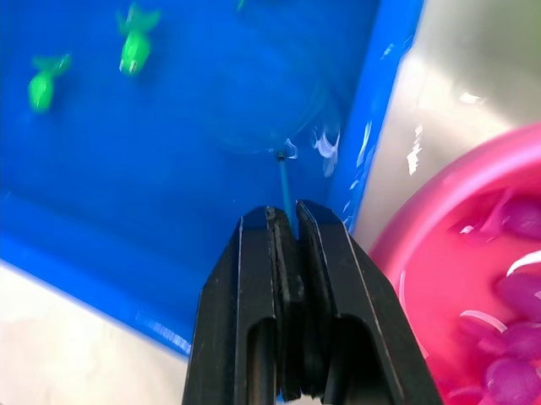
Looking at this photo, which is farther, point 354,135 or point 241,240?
point 354,135

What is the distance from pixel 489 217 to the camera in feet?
0.448

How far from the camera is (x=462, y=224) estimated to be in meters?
0.140

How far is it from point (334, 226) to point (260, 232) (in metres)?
0.016

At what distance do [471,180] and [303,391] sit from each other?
2.74 inches

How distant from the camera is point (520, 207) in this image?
130 mm

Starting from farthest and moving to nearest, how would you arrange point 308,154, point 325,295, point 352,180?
point 308,154 > point 352,180 > point 325,295

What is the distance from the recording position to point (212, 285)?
0.211 ft

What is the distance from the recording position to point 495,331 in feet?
0.450

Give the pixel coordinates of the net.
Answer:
(286, 186)

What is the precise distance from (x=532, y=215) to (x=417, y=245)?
0.235ft

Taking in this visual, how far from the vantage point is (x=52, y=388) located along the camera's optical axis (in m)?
0.216

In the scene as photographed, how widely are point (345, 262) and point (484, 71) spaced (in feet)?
0.509

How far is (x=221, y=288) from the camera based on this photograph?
0.063 meters

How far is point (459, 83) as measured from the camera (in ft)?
0.539

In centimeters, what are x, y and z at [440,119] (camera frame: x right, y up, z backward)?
(8.5, 4.0, -16.3)

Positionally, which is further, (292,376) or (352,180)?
(352,180)

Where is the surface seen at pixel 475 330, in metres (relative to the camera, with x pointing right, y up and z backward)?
(0.088, -0.056, -0.140)
